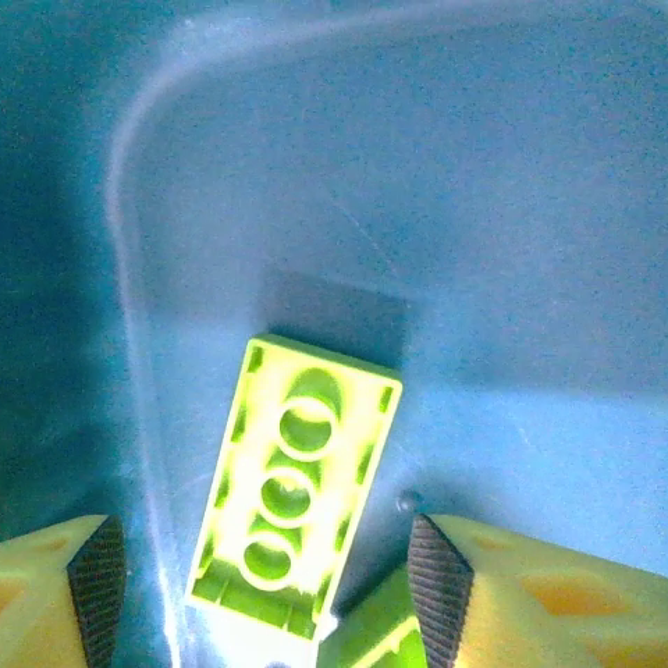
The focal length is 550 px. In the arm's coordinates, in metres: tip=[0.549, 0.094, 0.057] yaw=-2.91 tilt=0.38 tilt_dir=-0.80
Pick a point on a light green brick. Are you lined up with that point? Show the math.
Light green brick: pixel (376, 636)
Going straight down, the gripper lands at: (291, 482)
Error right in the picture ≈ 0.018 m
Error up in the picture ≈ -0.028 m
Picture right, in the arm's axes = (cos(yaw), sin(yaw)) = (cos(-2.91), sin(-2.91)) = (-0.973, -0.230)
Picture up, in the arm's axes = (-sin(yaw), cos(yaw)) = (0.230, -0.973)
Move = error right · picture right + error up · picture up = 0.018 · (-0.973, -0.230) + (-0.028) · (0.230, -0.973) = (-0.024, 0.023) m
Goal = tip + move = (0.549, 0.094) + (-0.024, 0.023) = (0.525, 0.117) m
Distance to move = √((-0.024)² + 0.023²) = 0.033 m
Lined up (within 0.02 m)? 0.033 ≥ 0.02, so no
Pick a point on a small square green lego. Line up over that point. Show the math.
Small square green lego: pixel (311, 416)
Going straight down, the gripper lands at: (291, 482)
Error right in the picture ≈ 0.004 m
Error up in the picture ≈ 0.016 m
Picture right, in the arm's axes = (cos(yaw), sin(yaw)) = (cos(-2.91), sin(-2.91)) = (-0.973, -0.230)
Picture up, in the arm's axes = (-sin(yaw), cos(yaw)) = (0.230, -0.973)
Move = error right · picture right + error up · picture up = 0.004 · (-0.973, -0.230) + 0.016 · (0.230, -0.973) = (0.000, -0.016) m
Goal = tip + move = (0.549, 0.094) + (0.000, -0.016) = (0.549, 0.078) m
Distance to move = √(0.000² + (-0.016)²) = 0.016 m
Lined up to begin with (within 0.02 m)? 0.016 < 0.02, so yes
